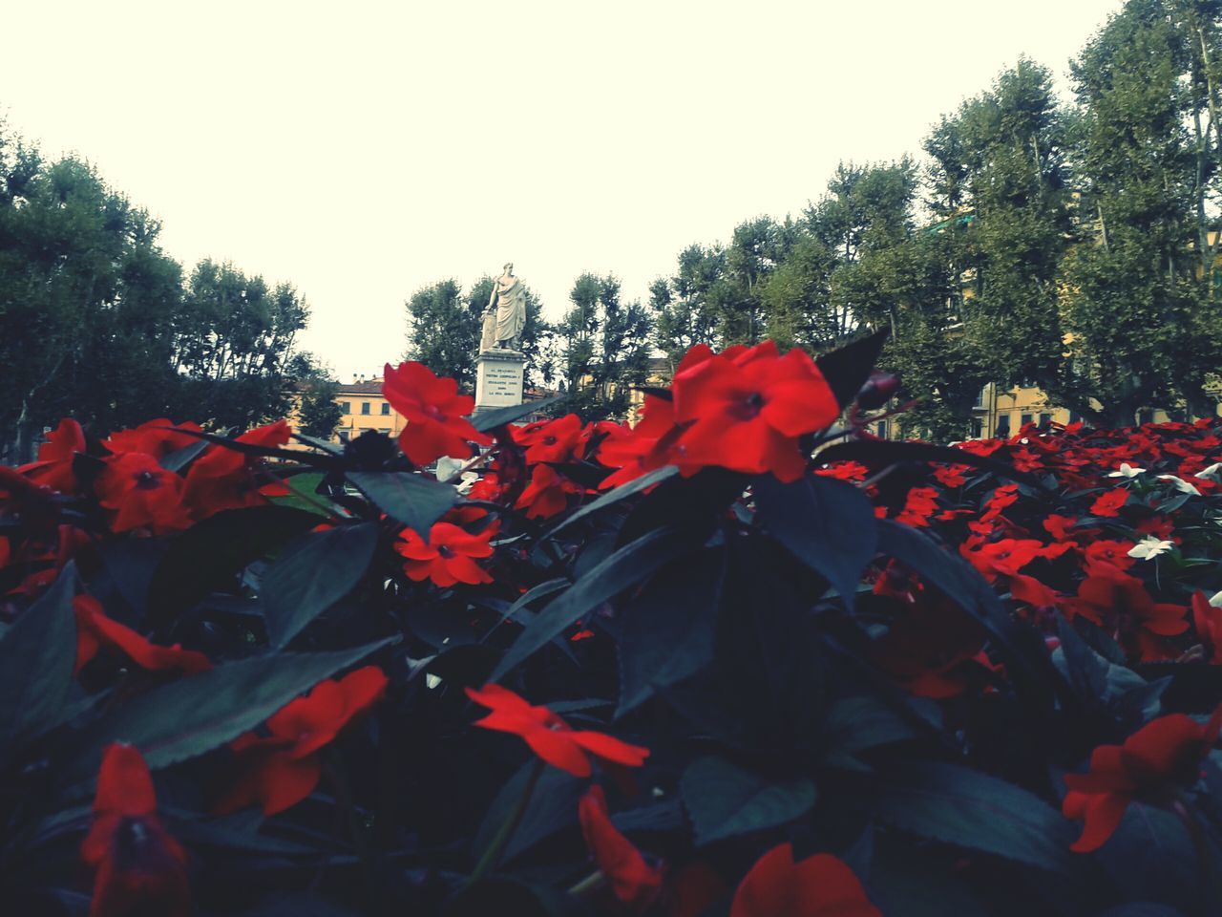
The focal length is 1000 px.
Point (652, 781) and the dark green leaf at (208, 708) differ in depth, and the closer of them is the dark green leaf at (208, 708).
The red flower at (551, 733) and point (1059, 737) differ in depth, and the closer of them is the red flower at (551, 733).
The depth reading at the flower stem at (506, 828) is 0.291 m.
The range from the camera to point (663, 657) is 0.321 m.
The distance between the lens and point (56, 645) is 0.299 m.
